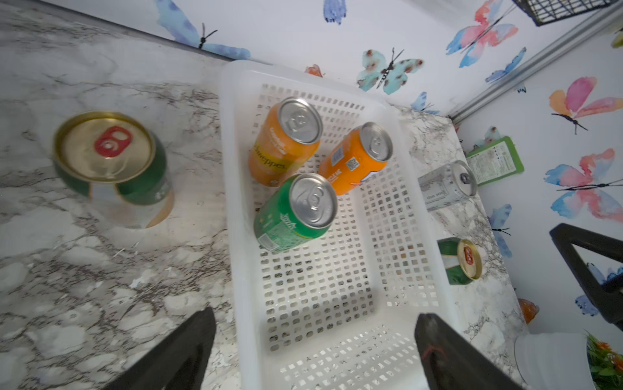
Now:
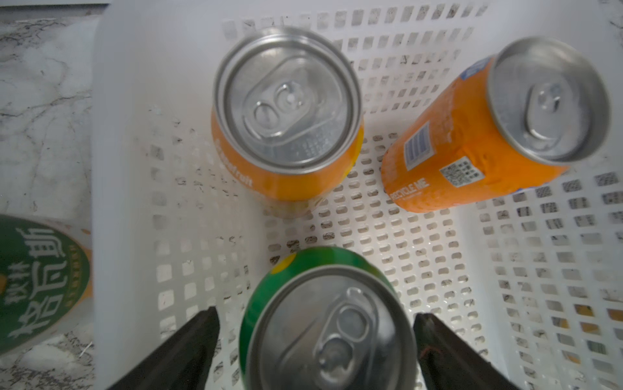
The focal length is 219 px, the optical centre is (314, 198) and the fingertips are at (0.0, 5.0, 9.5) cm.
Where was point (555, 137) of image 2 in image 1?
[379, 153]
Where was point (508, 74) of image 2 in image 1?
[365, 132]
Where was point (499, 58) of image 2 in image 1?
[363, 126]
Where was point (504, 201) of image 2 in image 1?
[369, 186]
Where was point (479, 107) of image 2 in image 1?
[357, 140]
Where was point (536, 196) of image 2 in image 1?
[380, 181]
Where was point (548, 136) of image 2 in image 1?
[377, 152]
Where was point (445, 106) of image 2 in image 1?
[347, 139]
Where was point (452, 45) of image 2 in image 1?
[351, 118]
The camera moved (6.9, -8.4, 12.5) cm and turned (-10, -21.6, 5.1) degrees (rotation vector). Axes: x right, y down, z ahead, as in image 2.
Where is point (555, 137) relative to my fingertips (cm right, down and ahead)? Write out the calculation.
In image 1: (379, 153)
Lens distortion: small
With the camera's turn undone = (379, 153) rotated by (10, 21.6, -5.1) degrees = (486, 84)
Shift in x = 486 - 555 = -69 px
Pixels from centre = 486 - 314 = 172 px
Depth = (focal length * move right - pixels from centre * move ahead) / shift = (219 * 6.9 - 172 * 12.5) / (-69) = (1511.1 - 2150) / (-69) = -638.9 / (-69) = 9.3 cm
Right of the camera = (x - centre x) * depth / focal length = (555 - 314) * 9.3 / 219 = 10.2 cm
Down from the camera = (y - centre y) * depth / focal length = (137 - 198) * 9.3 / 219 = -2.6 cm
Offset = (right, down, depth) - fingertips = (10.2, -2.6, 9.3) - (0.0, 5.0, 9.5) = (10.2, -7.6, -0.2) cm
Is that point where the fingertips would close? no
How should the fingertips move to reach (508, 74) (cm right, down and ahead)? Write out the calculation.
In image 1: (365, 132)
Lens distortion: small
With the camera's turn undone = (365, 132) rotated by (10, 21.6, -5.1) degrees = (465, 60)
Shift in x = 465 - 508 = -43 px
Pixels from centre = 465 - 314 = 151 px
Depth = (focal length * move right - pixels from centre * move ahead) / shift = (219 * 6.9 - 151 * 12.5) / (-43) = (1511.1 - 1887.5) / (-43) = -376.4 / (-43) = 8.8 cm
Right of the camera: about 7.9 cm
Down from the camera: about -4.7 cm
Offset = (right, down, depth) - fingertips = (7.9, -4.7, 8.8) - (0.0, 5.0, 9.5) = (7.9, -9.7, -0.7) cm
Is that point where the fingertips would close? no
